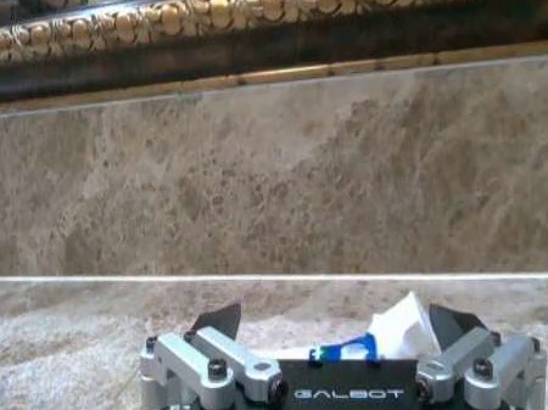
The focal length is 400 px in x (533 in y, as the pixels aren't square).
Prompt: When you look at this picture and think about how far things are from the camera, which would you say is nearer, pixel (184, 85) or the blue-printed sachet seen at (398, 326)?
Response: blue-printed sachet seen at (398, 326)

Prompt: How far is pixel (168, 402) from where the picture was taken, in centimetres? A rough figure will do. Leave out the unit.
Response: 16

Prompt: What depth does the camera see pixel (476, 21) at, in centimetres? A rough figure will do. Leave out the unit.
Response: 25

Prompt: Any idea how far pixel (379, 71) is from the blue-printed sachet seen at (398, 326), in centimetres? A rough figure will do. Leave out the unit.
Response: 14

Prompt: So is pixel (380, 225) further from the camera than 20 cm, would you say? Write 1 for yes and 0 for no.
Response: 1

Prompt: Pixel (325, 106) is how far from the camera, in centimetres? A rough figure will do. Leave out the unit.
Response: 30

